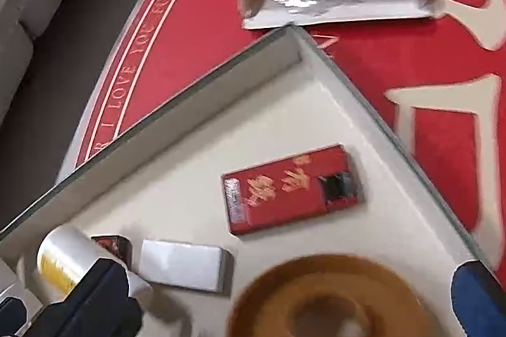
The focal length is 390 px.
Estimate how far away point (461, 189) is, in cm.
19.2
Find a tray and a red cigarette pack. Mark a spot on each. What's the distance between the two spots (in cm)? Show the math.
Tray: at (275, 101), depth ≈ 23.4 cm
Red cigarette pack: at (310, 184), depth ≈ 19.8 cm
Difference across the image ≈ 5.0 cm
Depth difference = 23.4 − 19.8 = 3.6 cm
Total distance = √(difference across the image² + depth difference²) = √(5.0² + 3.6²) = 6.2 cm
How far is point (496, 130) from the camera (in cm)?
19.9
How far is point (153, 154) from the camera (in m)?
0.234
